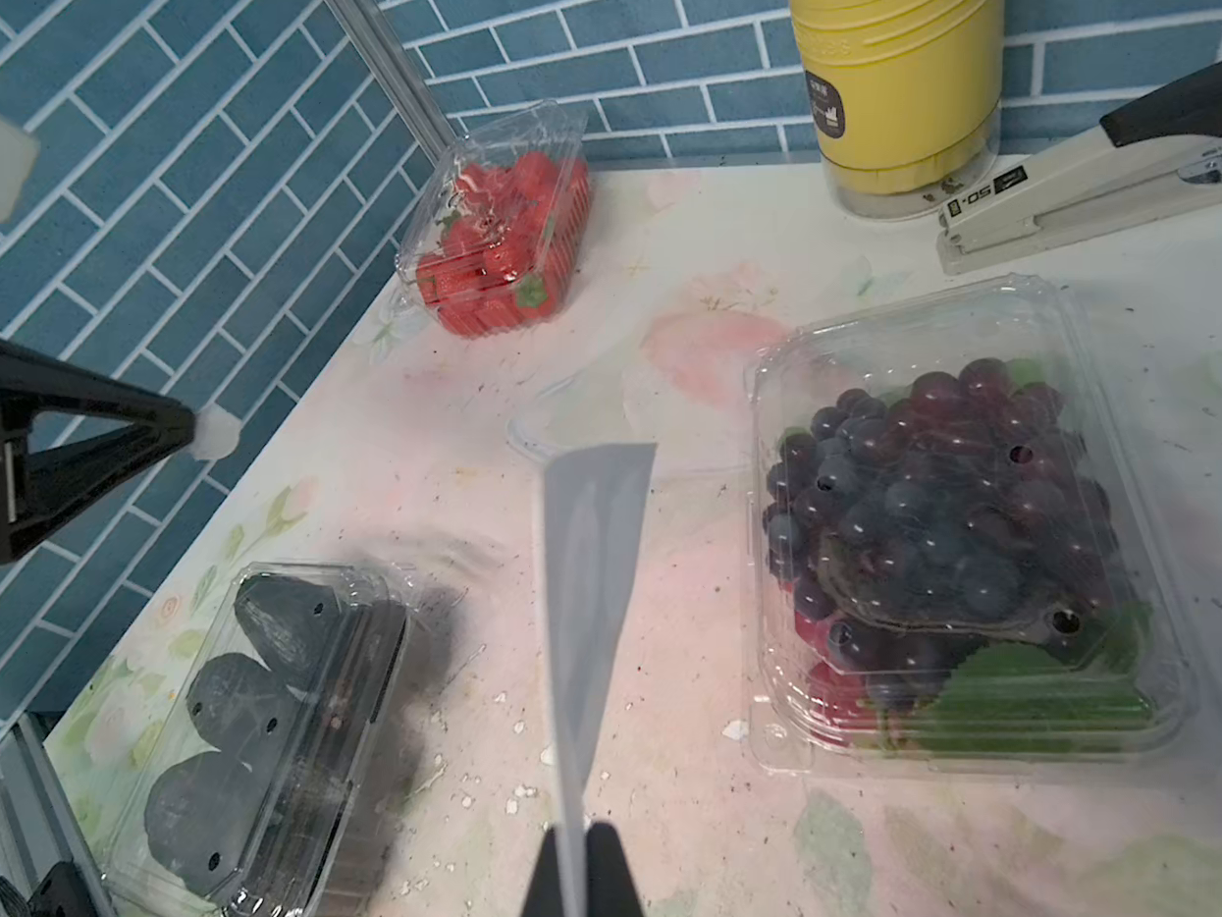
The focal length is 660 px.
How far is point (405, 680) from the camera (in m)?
0.414
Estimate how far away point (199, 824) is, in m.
0.352
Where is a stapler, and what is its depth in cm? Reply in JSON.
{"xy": [1161, 159], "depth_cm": 35.4}
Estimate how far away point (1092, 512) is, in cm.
24.5
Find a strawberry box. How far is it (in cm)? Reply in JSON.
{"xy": [488, 257], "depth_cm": 55.0}
